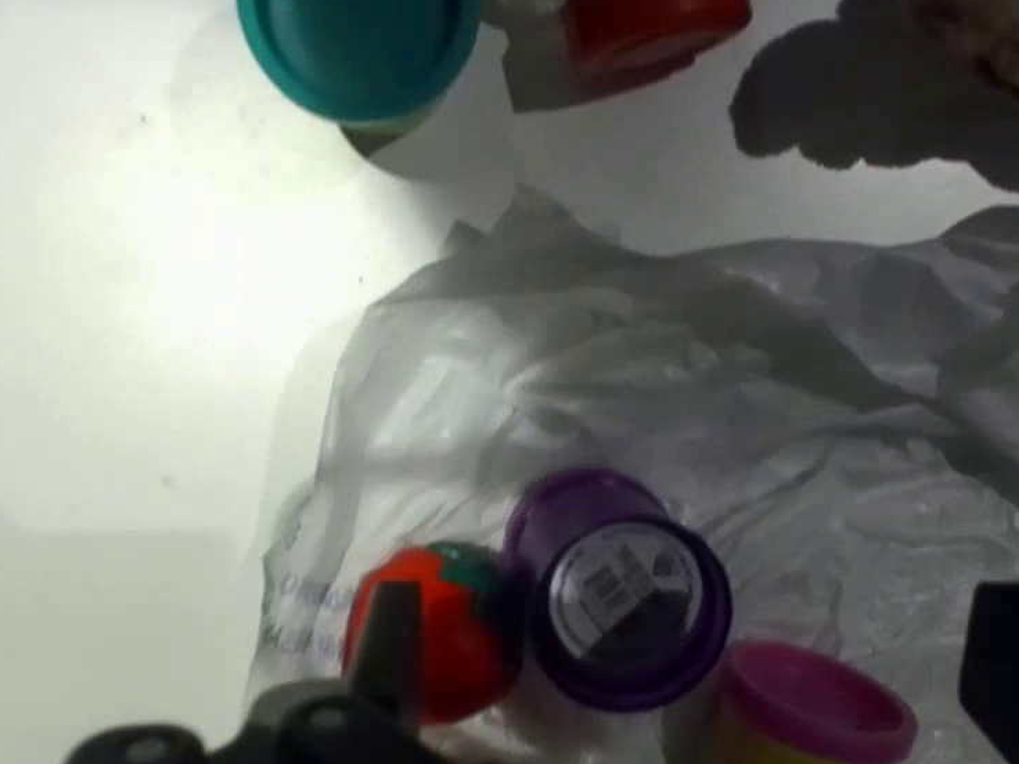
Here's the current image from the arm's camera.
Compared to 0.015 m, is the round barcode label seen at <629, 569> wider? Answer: yes
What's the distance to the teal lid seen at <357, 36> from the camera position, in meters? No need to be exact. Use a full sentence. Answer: Looking through the camera, the teal lid seen at <357, 36> is about 0.22 m away.
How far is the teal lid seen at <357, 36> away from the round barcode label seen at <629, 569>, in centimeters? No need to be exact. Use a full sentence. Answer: The teal lid seen at <357, 36> and the round barcode label seen at <629, 569> sit about 13 cm from each other.
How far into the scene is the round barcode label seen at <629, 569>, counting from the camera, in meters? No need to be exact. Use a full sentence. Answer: The range from the camera to the round barcode label seen at <629, 569> is 0.23 m.
